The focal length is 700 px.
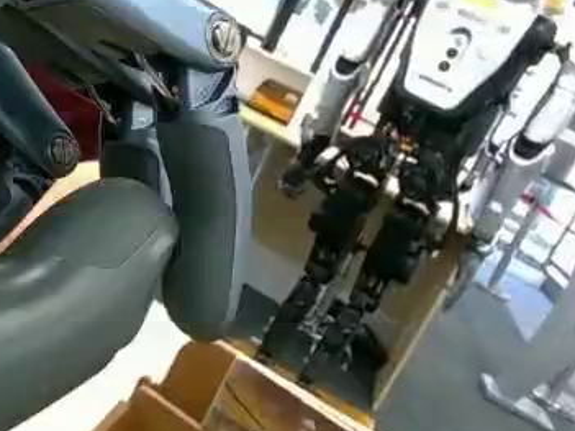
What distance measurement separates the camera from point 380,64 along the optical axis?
2.030 m

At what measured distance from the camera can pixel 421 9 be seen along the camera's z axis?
1.890 meters

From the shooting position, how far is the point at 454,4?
5.947 ft

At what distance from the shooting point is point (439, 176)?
1.949 meters

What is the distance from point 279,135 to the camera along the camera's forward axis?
93.14 inches
